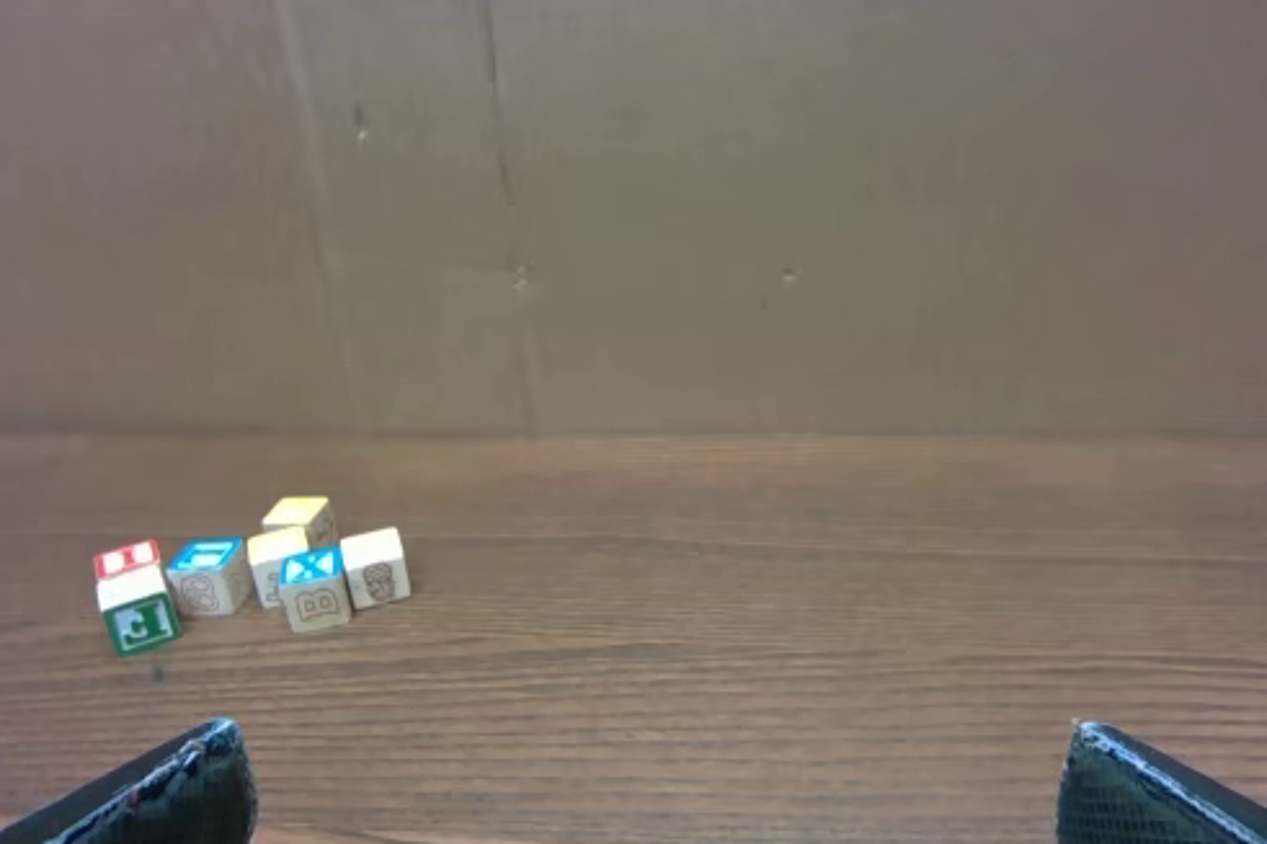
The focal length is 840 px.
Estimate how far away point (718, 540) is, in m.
0.494
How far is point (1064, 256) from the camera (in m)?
0.552
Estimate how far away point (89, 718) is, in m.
0.381
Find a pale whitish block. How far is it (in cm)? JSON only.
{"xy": [375, 553], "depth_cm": 44.5}
